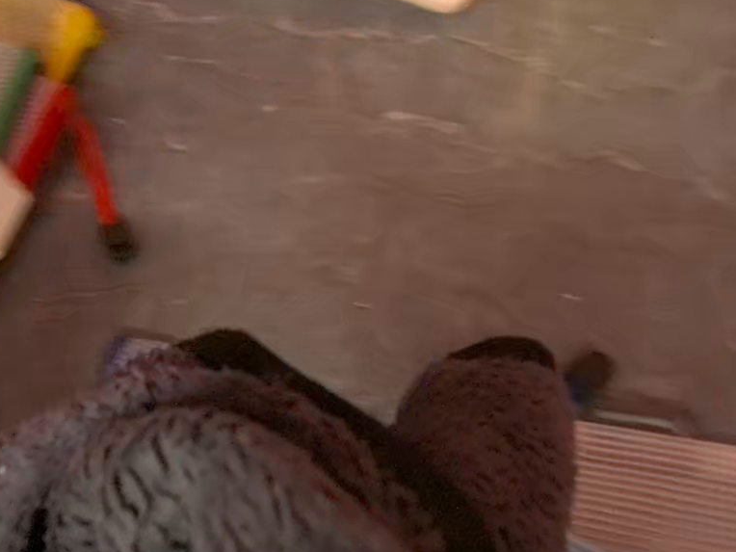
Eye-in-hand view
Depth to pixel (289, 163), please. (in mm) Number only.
286
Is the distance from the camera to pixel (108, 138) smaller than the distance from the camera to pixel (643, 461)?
No
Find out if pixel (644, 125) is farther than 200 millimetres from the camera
Yes
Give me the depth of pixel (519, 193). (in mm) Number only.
280
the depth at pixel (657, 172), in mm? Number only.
283
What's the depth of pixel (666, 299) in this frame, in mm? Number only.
263
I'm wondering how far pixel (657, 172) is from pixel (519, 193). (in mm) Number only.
53
